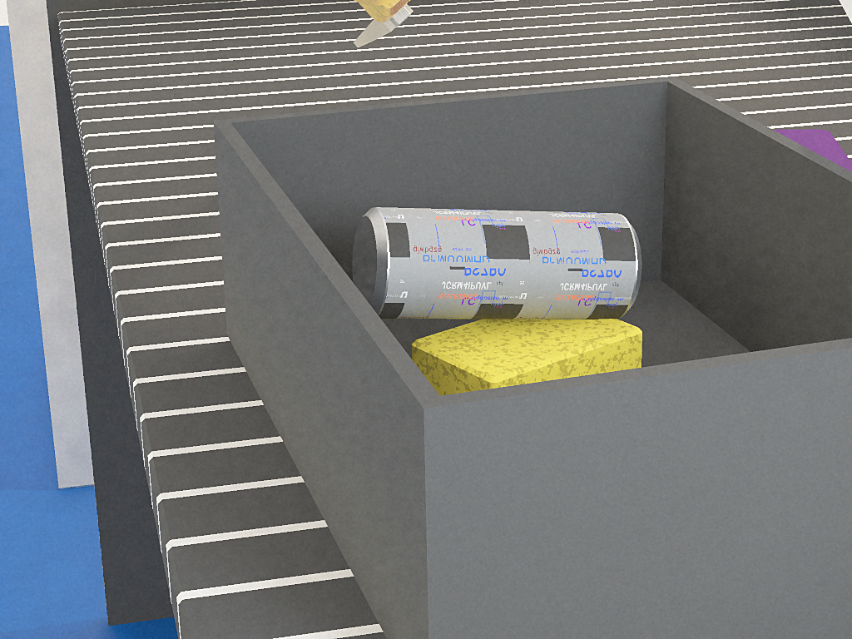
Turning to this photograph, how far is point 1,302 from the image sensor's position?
9.943 feet

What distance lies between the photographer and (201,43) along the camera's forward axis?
1.623 meters

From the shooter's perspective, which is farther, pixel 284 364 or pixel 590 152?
pixel 590 152

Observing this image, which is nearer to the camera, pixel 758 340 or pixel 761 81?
pixel 758 340

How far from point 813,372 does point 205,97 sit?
0.910 metres

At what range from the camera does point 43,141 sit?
2.184 meters

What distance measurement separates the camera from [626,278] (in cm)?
84.4

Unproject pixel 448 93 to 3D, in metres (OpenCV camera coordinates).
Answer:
(0.019, -0.185, 1.431)

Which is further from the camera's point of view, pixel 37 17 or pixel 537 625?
pixel 37 17

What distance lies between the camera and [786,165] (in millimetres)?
840

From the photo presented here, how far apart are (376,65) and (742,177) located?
690 mm

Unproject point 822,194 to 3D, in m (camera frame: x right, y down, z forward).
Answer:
(0.184, -0.058, 0.810)

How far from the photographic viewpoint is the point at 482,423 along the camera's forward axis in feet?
1.879

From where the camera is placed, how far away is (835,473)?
62.2 cm

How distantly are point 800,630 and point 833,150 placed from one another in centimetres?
67.6

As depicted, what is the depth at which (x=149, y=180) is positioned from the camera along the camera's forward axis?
1.218 m

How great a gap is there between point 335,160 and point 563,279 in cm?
15.8
